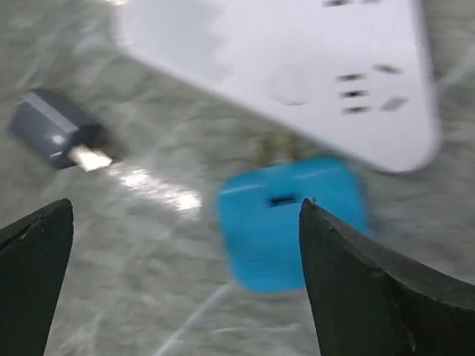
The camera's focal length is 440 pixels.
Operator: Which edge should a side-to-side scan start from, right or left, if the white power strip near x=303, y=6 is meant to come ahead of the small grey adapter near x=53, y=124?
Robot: right
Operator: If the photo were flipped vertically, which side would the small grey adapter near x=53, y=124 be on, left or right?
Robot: left
